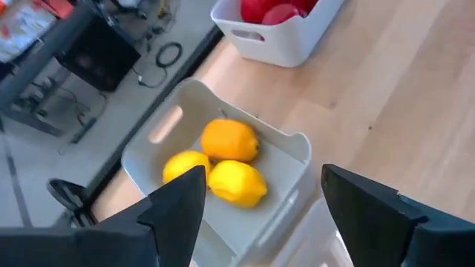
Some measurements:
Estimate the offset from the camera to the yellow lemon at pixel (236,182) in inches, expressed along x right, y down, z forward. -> (-0.1, 1.9, 10.0)
